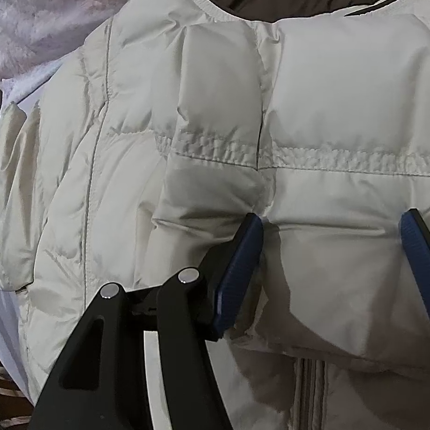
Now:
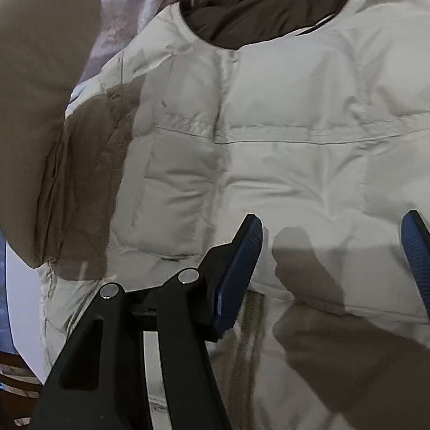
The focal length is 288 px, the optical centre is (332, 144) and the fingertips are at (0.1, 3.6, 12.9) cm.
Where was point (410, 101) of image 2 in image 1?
out of view
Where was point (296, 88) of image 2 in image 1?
[375, 97]
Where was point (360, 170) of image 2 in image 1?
out of view
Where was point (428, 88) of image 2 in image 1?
out of view
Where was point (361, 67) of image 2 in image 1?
out of view
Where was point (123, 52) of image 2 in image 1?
[111, 20]
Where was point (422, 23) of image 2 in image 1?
out of view
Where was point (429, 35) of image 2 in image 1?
out of view
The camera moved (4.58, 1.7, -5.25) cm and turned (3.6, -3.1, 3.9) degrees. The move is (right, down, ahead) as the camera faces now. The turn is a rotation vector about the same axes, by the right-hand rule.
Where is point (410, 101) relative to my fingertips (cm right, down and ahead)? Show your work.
Same point in image 1: out of view, so can't triangulate
Depth ≈ 14.8 cm
Right of the camera ≈ 4.2 cm
Down from the camera ≈ -2.3 cm
From the fingertips = (right, down, depth) - fingertips = (4.2, -2.3, 14.8) - (0.1, 3.6, 12.9) = (4.1, -5.9, 1.9) cm
Between the fingers? no
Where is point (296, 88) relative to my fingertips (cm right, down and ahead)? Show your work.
Same point in image 1: (375, 97)
Lens distortion: small
Without the rotation = (375, 97) rotated by (-3.6, 3.1, -3.9) degrees = (388, 112)
Disparity in x = 388 - 296 = 92 px
Pixels from centre = 388 - 332 = 56 px
Depth = (focal length × move right - pixels from centre × move ahead) / disparity = (288 × 4.58 - 56 × (-5.25)) / 92 = (1319.04 - (-294)) / 92 = 1613.04 / 92 = 17.5 cm
Right of the camera = (x - centre x) × depth / focal length = (296 - 332) × 17.5 / 288 = -2.2 cm
Down from the camera = (y - centre y) × depth / focal length = (88 - 144) × 17.5 / 288 = -3.4 cm
From the fingertips = (right, down, depth) - fingertips = (-2.2, -3.4, 17.5) - (0.1, 3.6, 12.9) = (-2.3, -7.0, 4.6) cm
Between the fingers? no
